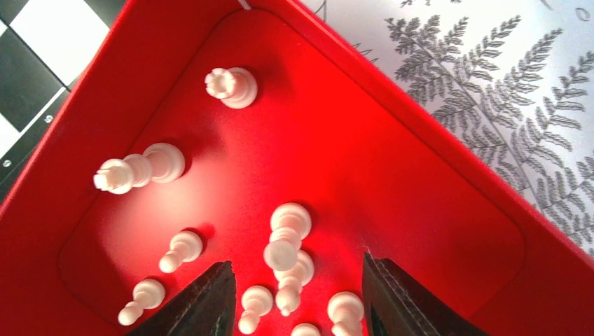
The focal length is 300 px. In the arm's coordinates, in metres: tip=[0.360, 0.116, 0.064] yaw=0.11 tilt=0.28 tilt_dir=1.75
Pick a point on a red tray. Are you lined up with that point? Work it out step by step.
Red tray: at (335, 146)
Spot straight below the gripper: (307, 237)
Gap right in the image ≈ 0.012 m
Gap up in the image ≈ 0.037 m
Image right, in the arm's axes = (cos(yaw), sin(yaw)) = (cos(0.11), sin(0.11)) = (0.994, 0.110)
Image up, in the arm's axes = (-sin(yaw), cos(yaw)) = (-0.110, 0.994)
Move = gap right * image right + gap up * image up = 0.012 * (0.994, 0.110) + 0.037 * (-0.110, 0.994) = (0.008, 0.038) m
Target = tip + move = (0.360, 0.116) + (0.008, 0.038) = (0.368, 0.154) m
Length of the move = sqrt(0.008^2 + 0.038^2) = 0.039 m
Lined up (within 0.02 m)? 0.039 >= 0.02, so no
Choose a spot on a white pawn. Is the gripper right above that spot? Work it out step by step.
White pawn: at (149, 290)
Spot straight below the gripper: (307, 237)
Gap right in the image ≈ -0.082 m
Gap up in the image ≈ -0.035 m
Image right, in the arm's axes = (cos(yaw), sin(yaw)) = (cos(0.11), sin(0.11)) = (0.994, 0.110)
Image up, in the arm's axes = (-sin(yaw), cos(yaw)) = (-0.110, 0.994)
Move = gap right * image right + gap up * image up = -0.082 * (0.994, 0.110) + (-0.035) * (-0.110, 0.994) = (-0.078, -0.044) m
Target = tip + move = (0.360, 0.116) + (-0.078, -0.044) = (0.282, 0.072) m
Length of the move = sqrt((-0.078)^2 + (-0.044)^2) = 0.090 m
Lined up (within 0.02 m)? 0.090 >= 0.02, so no
